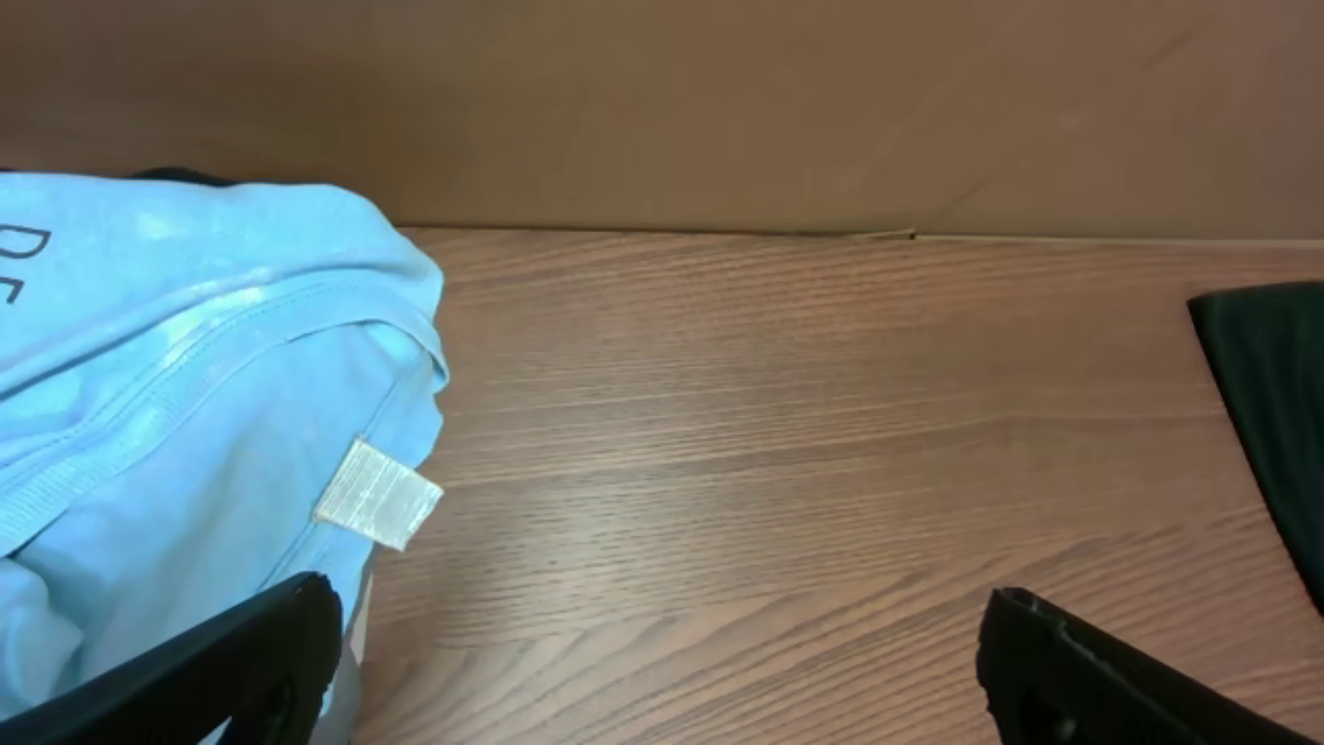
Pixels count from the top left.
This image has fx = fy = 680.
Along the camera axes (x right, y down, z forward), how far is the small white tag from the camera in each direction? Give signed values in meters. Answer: (-0.098, 0.043, 0.231)
